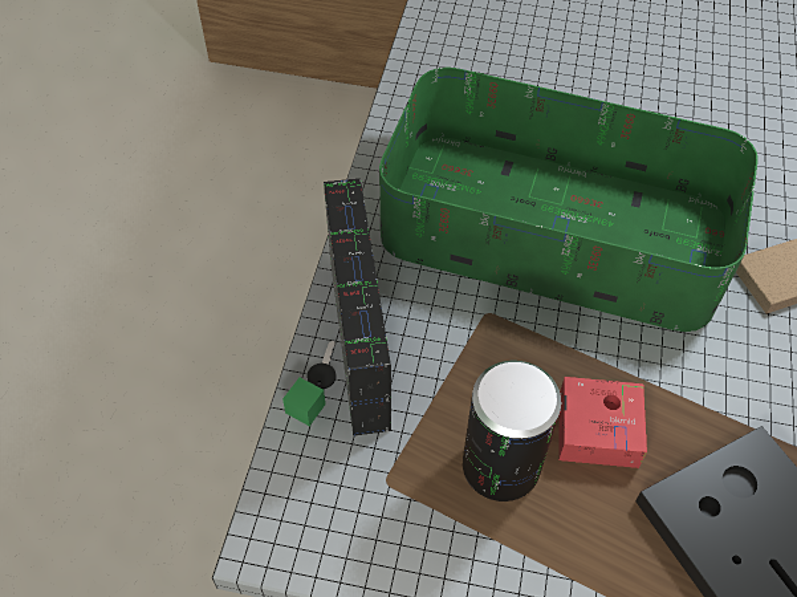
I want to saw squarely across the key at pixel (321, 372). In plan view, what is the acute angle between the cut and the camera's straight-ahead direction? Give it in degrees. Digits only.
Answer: 86
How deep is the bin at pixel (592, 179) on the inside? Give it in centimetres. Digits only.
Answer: 9.5
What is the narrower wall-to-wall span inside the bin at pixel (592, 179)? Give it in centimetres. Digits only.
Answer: 17.4
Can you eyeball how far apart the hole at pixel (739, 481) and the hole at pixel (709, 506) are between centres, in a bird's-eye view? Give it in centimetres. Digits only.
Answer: 3.6
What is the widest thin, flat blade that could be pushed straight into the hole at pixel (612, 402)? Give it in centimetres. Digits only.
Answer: 1.5
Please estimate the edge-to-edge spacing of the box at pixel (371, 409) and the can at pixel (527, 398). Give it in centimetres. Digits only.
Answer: 6.6
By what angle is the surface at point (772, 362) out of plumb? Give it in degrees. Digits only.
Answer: 90
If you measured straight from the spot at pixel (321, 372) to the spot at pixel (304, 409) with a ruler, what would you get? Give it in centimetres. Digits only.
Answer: 5.6
